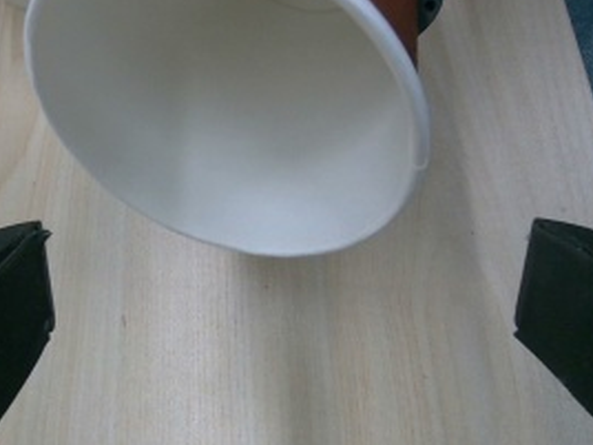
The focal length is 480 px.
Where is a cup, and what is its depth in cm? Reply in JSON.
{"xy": [220, 43], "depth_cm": 12.8}
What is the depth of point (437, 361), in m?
0.167
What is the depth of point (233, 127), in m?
0.130
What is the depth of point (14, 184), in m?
0.222
